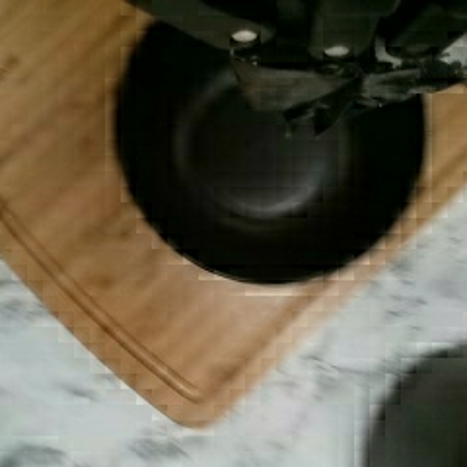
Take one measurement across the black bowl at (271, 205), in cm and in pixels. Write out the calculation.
Real size ≈ 15.8 cm
Edge pixels: (116, 128), (401, 209)
Size in the image = sqrt((401 - 116)^2 + (209 - 128)^2) = 296 px
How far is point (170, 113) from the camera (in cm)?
37.0
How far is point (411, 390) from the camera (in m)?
0.379
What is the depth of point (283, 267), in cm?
33.2
